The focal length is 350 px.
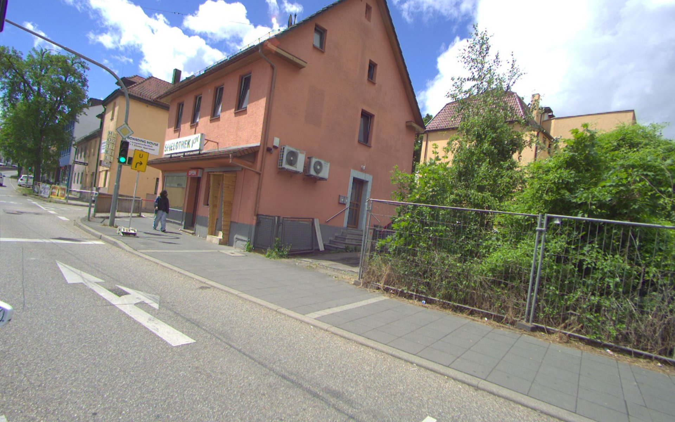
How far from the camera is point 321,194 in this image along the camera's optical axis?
13.6m

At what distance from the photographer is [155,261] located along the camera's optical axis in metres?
8.11

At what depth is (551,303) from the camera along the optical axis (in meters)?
6.03

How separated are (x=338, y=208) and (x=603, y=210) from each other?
368 inches

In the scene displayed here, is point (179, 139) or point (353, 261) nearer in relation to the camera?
point (353, 261)

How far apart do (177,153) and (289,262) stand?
7963 mm

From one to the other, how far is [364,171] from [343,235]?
2894mm

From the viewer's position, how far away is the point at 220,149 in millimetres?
13637

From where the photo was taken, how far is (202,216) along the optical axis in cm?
1421

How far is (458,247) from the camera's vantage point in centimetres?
846

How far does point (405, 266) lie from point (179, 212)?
12.4 m

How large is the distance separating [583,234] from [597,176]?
42.9 inches

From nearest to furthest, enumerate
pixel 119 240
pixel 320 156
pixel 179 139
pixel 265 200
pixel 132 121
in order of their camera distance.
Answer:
pixel 119 240, pixel 265 200, pixel 320 156, pixel 179 139, pixel 132 121

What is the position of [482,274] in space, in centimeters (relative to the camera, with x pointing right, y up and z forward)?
(276, -100, 668)

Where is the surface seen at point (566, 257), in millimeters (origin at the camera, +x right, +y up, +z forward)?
(3977, -621, 6053)

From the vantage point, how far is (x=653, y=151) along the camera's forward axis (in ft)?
17.1

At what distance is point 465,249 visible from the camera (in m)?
8.48

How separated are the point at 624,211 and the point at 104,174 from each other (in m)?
32.4

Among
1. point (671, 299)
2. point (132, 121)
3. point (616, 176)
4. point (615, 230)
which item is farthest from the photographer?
point (132, 121)

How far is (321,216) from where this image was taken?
13613 millimetres

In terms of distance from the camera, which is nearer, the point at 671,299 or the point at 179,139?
the point at 671,299

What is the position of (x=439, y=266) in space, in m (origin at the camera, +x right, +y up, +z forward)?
(2.05, -0.90, 7.11)
